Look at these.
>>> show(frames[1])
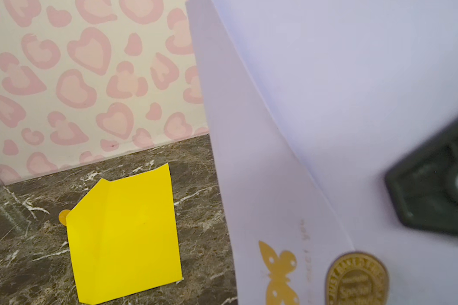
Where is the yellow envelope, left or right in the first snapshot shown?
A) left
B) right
A) left
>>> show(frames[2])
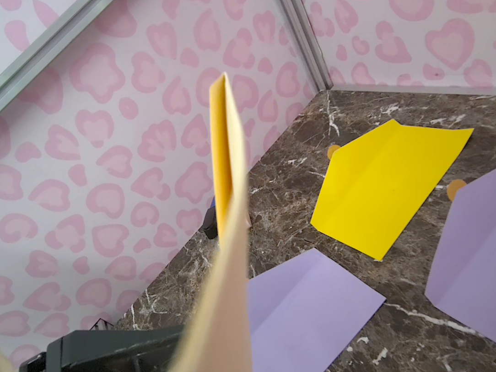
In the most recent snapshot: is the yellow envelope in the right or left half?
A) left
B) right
B) right
